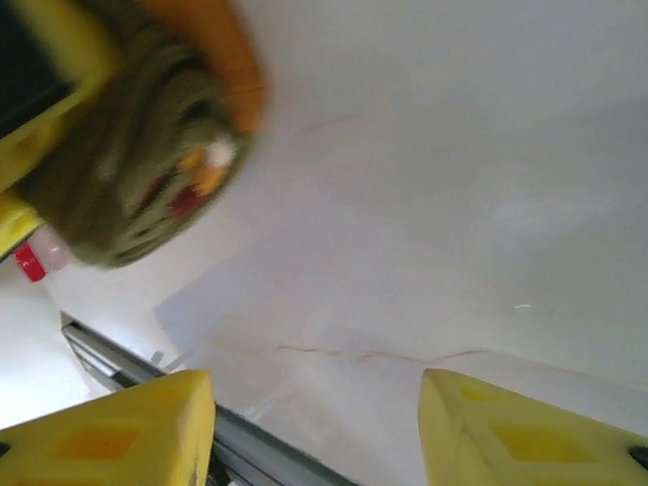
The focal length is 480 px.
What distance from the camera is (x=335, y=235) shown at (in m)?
0.128

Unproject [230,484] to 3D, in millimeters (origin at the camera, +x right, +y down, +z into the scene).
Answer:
(-71, 183, 370)

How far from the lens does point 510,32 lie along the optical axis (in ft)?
0.235

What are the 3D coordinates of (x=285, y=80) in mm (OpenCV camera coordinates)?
(-9, -38, 111)

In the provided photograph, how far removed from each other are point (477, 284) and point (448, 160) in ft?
0.091

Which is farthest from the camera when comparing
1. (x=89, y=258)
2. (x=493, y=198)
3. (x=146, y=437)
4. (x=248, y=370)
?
(x=248, y=370)

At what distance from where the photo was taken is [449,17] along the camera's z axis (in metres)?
0.077

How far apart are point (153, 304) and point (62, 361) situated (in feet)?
1.570

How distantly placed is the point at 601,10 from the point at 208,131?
0.267ft

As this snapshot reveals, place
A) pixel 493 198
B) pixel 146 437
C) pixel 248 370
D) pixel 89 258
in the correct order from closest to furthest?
pixel 146 437
pixel 493 198
pixel 89 258
pixel 248 370

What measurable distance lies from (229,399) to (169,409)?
0.208m

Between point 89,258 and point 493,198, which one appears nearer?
point 493,198

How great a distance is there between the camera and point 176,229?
13.0 cm

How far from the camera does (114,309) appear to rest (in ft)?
1.211

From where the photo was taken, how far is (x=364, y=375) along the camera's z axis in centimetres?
15.4

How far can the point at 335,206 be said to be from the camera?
122 mm

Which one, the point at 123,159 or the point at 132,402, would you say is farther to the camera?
the point at 123,159

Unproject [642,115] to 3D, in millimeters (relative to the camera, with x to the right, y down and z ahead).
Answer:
(43, -17, 66)

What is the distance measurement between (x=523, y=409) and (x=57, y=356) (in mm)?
721

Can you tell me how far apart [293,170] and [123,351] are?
41.1 cm

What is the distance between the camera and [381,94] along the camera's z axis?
0.309 ft

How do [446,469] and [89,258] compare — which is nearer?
[446,469]

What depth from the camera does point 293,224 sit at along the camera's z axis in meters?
0.139
